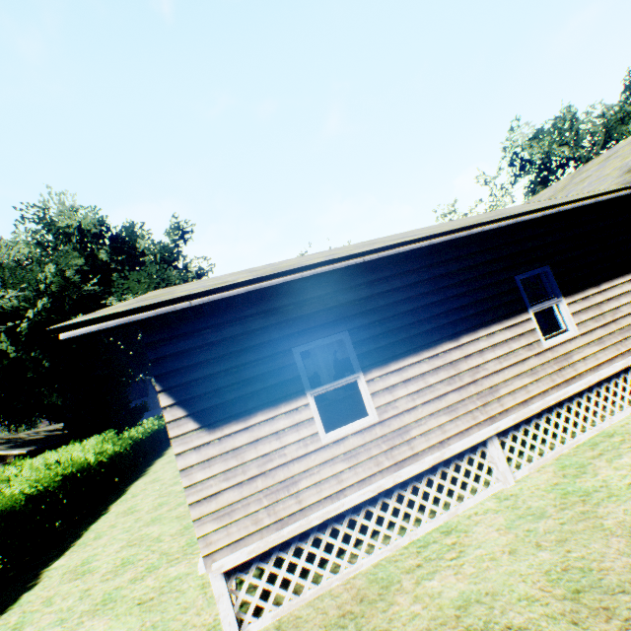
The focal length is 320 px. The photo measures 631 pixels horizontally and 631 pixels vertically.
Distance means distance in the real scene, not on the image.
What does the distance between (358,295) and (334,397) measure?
1057 cm

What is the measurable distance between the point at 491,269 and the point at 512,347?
164 cm

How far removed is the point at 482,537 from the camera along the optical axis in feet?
15.3

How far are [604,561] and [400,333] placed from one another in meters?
3.75

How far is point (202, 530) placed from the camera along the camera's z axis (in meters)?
4.40

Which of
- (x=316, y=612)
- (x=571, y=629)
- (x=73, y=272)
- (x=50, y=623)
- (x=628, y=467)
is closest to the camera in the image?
(x=571, y=629)

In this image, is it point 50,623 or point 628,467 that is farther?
point 50,623

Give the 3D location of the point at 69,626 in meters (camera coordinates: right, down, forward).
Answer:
(-4.65, 5.88, 5.96)

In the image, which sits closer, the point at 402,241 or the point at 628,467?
the point at 402,241

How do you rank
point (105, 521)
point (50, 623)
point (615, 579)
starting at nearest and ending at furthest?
point (615, 579), point (50, 623), point (105, 521)

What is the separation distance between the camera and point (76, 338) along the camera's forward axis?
354 centimetres

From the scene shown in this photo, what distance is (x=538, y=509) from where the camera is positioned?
16.0 ft

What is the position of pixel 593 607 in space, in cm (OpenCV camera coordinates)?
(284, 299, 322)

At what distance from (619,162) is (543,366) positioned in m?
6.72

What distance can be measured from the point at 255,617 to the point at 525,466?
5.23 metres

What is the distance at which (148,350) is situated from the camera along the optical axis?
15.4ft

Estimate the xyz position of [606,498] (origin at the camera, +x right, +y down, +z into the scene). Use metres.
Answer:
(4.27, 2.68, 4.62)

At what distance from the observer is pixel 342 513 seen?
4.99 m

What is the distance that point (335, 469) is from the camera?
5.00m

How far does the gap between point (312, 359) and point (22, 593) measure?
11553mm

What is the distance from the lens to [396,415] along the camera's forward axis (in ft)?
17.8

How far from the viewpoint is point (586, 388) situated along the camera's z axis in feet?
21.8

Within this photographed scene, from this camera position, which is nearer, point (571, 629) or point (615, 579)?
point (571, 629)
